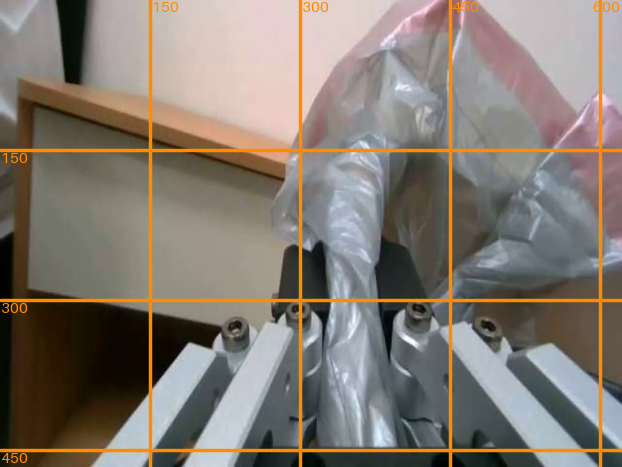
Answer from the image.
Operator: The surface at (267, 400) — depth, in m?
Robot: 0.07 m.
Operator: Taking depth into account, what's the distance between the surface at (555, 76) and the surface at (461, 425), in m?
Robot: 0.88 m.
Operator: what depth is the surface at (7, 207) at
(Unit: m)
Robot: 0.37 m.
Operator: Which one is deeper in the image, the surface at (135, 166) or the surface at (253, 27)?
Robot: The surface at (253, 27).
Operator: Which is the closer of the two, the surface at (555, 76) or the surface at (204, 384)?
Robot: The surface at (204, 384).
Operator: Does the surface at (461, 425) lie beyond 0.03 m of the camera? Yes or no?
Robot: Yes.
